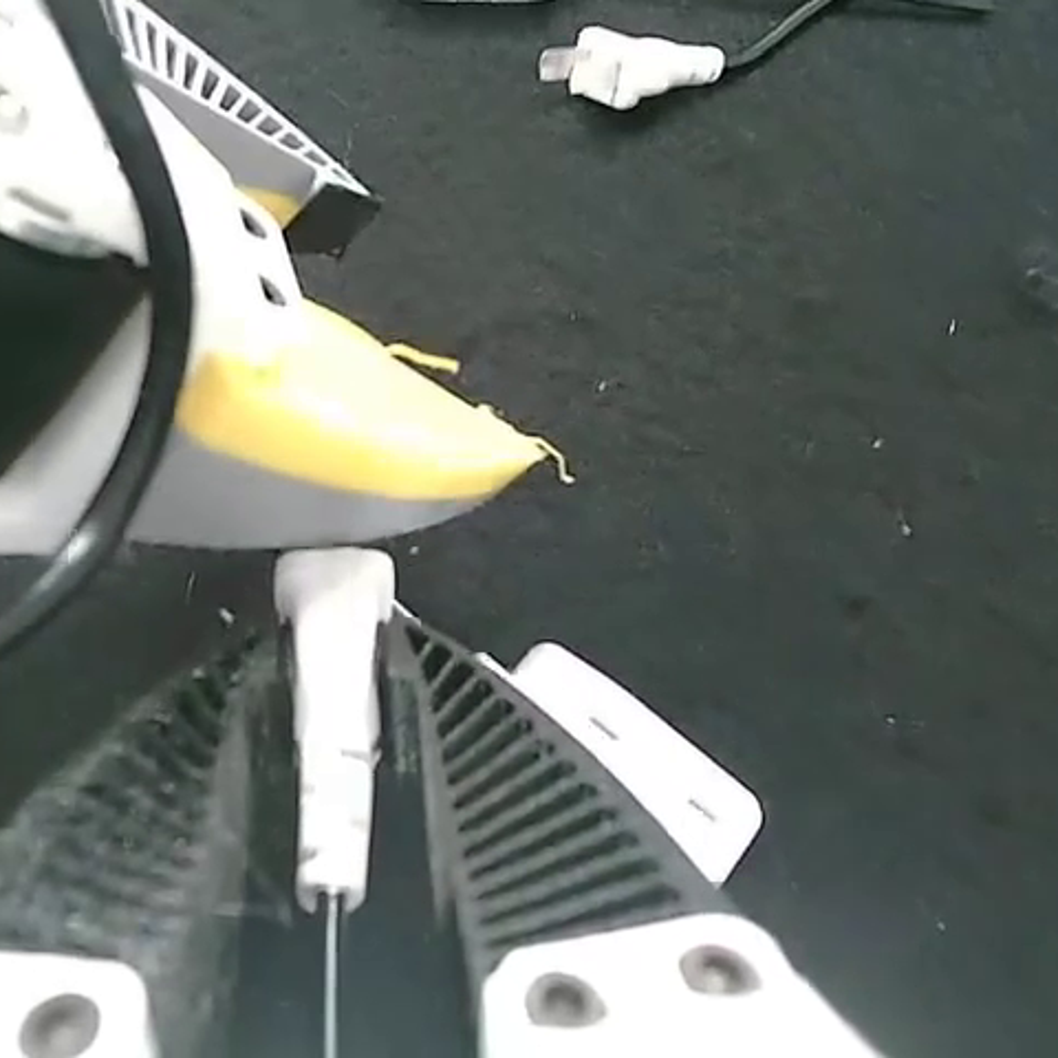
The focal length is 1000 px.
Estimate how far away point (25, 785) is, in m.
0.176
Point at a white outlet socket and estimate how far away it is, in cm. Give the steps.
Position in the image: (642, 765)
Endpoints: (533, 648), (746, 851)
Apparent size = √((746 - 533)² + (851 - 648)²) = 294 px
Actual size ≈ 5.0 cm
Distance from the camera = focal length · actual size / apparent size = 1000 · 5.0 / 294 = 17.0 cm
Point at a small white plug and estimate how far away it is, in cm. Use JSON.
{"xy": [333, 761], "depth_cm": 11.8}
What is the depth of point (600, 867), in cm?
8.7
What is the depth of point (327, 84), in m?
0.246
